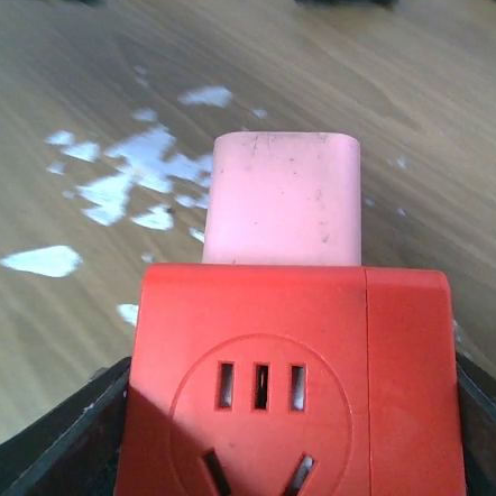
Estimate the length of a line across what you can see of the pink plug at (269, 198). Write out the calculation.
Physical size ≈ 4.0 cm
Edges: (209, 197), (360, 200)
Size in the image = sqrt((360 - 209)^2 + (200 - 197)^2) = 151 px
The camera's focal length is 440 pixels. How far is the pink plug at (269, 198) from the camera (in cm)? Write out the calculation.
Distance = focal length * physical size / size in the image = 440 * 4.0 / 151 = 11.7 cm
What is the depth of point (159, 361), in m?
0.079
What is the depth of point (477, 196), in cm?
20.5
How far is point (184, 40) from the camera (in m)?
0.270
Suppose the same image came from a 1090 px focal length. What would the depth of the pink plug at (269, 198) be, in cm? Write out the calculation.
Distance = focal length * physical size / size in the image = 1090 * 4.0 / 151 = 28.9 cm
